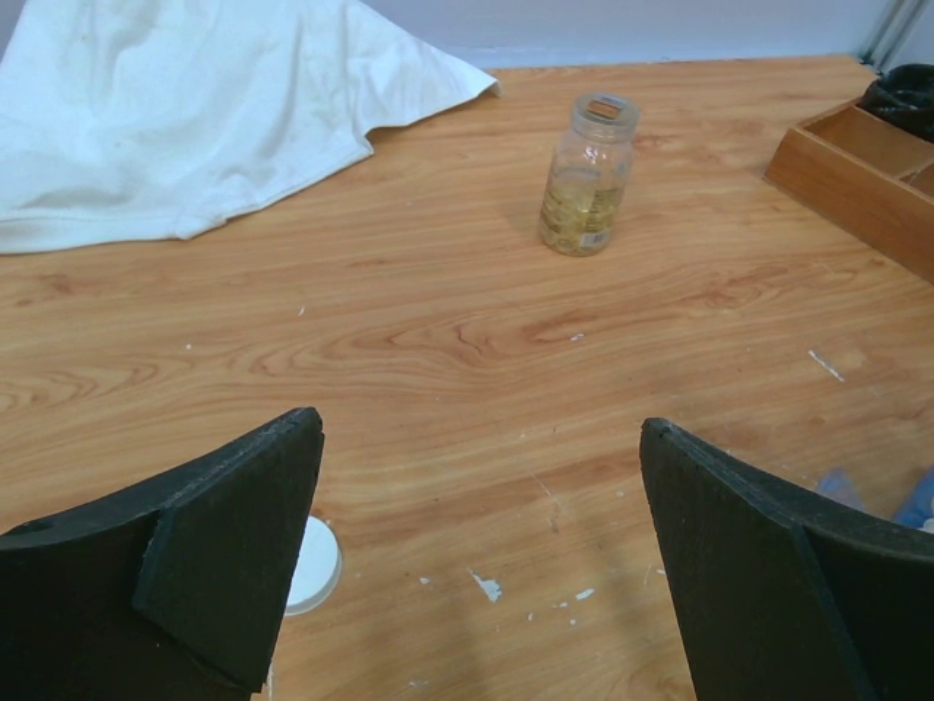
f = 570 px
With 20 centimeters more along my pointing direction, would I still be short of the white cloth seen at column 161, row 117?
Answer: Yes
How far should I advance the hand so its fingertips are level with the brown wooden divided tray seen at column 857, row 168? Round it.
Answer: 30 centimeters
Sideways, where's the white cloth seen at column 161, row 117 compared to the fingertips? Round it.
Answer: Left 23 centimeters
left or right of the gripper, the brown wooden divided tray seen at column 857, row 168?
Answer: Right
